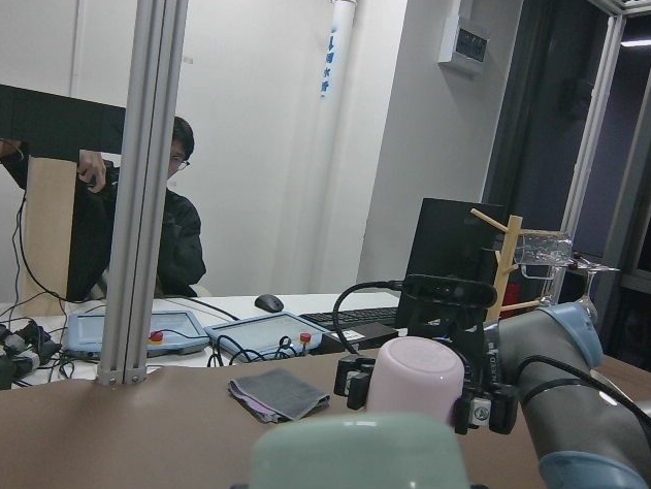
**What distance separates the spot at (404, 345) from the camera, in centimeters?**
About 39.7cm.

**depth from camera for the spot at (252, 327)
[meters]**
About 1.286m.

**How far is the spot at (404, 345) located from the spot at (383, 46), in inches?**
About 95.4in.

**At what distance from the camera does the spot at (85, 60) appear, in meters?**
About 2.245m.

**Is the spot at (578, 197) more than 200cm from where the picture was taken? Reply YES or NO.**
NO.

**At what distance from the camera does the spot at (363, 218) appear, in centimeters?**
About 259.6cm.

